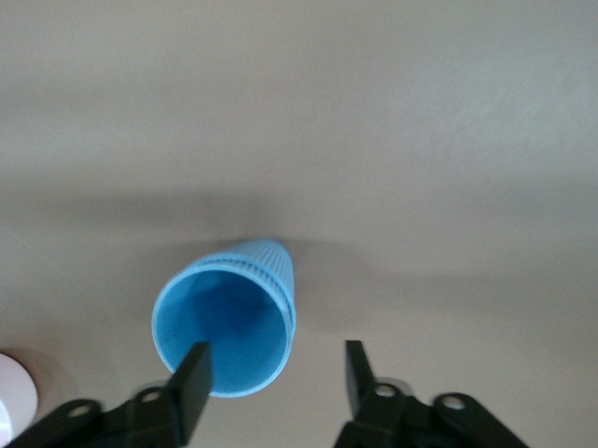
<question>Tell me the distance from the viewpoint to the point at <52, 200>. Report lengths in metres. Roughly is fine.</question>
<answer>0.34 m.</answer>
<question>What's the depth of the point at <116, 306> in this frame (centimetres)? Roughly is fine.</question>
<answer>36 cm.</answer>
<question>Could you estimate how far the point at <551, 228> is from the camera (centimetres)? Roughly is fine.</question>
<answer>31 cm.</answer>
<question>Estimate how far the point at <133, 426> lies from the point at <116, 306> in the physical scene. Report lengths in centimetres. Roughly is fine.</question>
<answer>30 cm.</answer>
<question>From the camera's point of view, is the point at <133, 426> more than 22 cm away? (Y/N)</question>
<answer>N.</answer>
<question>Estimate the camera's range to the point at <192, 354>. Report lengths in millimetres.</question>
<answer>143 mm.</answer>
